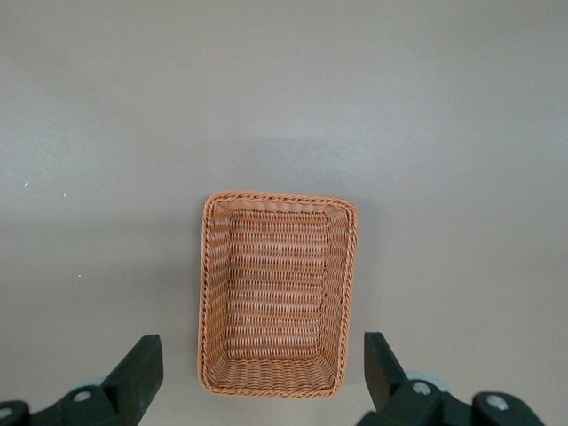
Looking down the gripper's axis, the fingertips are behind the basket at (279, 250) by 0.426 metres.
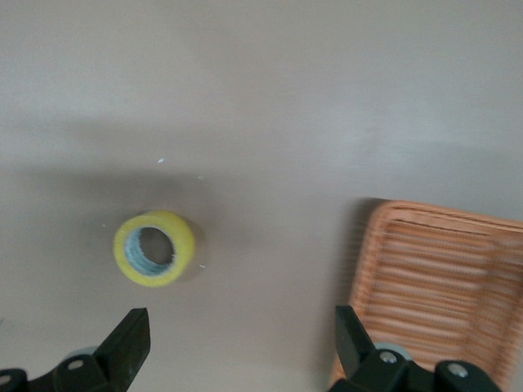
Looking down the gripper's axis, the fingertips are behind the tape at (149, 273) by 0.312 metres.
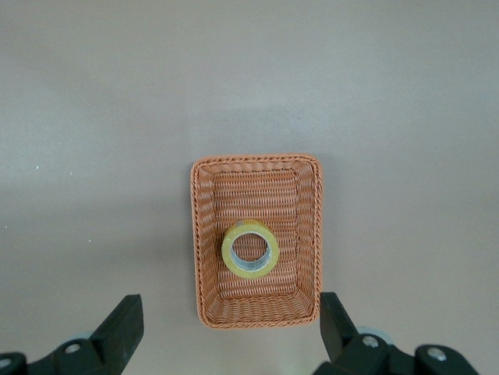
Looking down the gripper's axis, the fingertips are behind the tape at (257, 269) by 0.418 metres.
